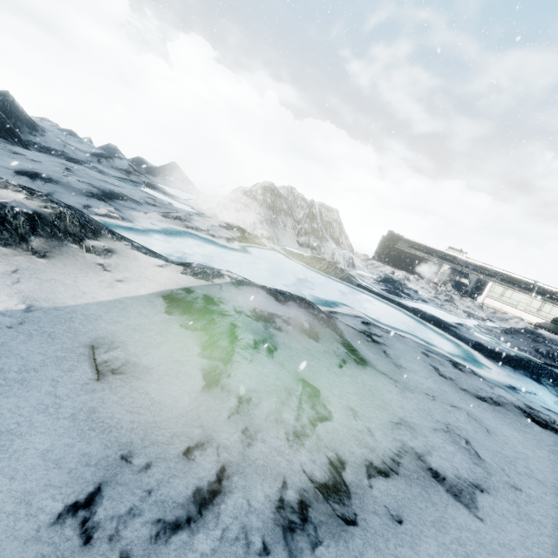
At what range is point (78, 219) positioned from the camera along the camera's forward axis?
22.1 feet

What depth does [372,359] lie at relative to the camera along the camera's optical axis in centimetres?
766

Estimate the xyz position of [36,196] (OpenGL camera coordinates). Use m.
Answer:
(-5.79, 1.96, -6.65)

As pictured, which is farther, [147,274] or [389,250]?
[389,250]

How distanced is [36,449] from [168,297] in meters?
3.47

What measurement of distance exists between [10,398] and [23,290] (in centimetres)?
223

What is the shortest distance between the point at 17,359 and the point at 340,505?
13.4ft

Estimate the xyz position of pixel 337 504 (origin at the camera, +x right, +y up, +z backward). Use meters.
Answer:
(0.63, -2.42, -2.99)

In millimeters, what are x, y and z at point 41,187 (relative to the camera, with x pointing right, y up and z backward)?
(-9913, 3801, -11641)

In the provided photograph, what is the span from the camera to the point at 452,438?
16.3 ft

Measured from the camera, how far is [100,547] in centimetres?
203

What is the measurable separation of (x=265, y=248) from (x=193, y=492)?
1817 cm

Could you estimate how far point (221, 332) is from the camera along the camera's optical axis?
5164 mm

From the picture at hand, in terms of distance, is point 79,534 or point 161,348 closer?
point 79,534

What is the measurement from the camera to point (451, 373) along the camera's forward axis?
8.27m

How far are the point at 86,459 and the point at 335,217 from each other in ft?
122

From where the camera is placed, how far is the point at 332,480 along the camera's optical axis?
126 inches

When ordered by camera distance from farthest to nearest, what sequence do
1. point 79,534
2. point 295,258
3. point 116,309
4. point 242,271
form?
point 295,258, point 242,271, point 116,309, point 79,534

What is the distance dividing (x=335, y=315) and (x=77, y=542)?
9025 millimetres

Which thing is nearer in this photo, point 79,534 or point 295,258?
point 79,534

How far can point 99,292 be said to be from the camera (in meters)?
5.20

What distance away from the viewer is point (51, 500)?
7.30 ft

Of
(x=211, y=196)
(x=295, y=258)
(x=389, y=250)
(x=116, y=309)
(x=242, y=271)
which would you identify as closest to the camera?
(x=116, y=309)
